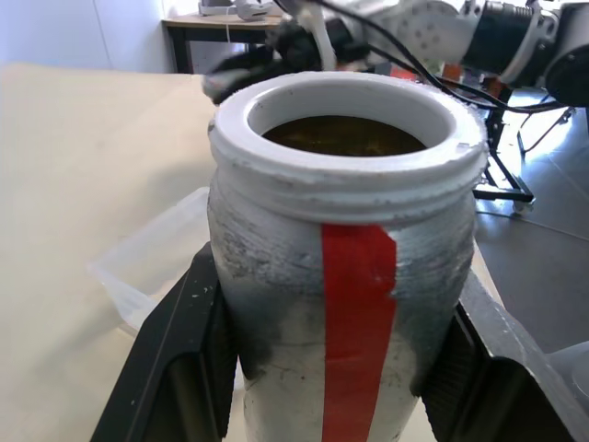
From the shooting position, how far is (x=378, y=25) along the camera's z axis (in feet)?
1.010

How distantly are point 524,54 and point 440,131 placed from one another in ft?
1.075

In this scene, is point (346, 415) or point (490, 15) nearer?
point (346, 415)

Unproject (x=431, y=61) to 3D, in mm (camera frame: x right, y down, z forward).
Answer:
(125, -147, 327)

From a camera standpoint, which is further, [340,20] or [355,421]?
[340,20]

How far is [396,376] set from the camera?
0.063 m

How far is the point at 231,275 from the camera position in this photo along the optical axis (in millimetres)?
60

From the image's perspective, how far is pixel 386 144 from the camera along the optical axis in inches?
2.78

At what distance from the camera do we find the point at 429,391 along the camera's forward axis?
0.071 m

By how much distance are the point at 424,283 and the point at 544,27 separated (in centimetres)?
35.4

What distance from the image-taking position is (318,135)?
7.2 cm

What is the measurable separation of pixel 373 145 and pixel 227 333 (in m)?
0.046

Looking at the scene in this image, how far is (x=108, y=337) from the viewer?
0.715 feet

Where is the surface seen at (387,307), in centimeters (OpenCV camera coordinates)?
(1.4, 1.3, 5.4)

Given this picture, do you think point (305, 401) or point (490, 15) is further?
point (490, 15)

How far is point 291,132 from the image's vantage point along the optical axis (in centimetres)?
7.1

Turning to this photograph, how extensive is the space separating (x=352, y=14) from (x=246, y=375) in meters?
0.313

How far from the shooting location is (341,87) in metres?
0.067

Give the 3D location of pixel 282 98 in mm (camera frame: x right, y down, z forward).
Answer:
(-2, -23, 66)

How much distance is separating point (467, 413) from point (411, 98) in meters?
0.055

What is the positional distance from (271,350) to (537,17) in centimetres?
36.8
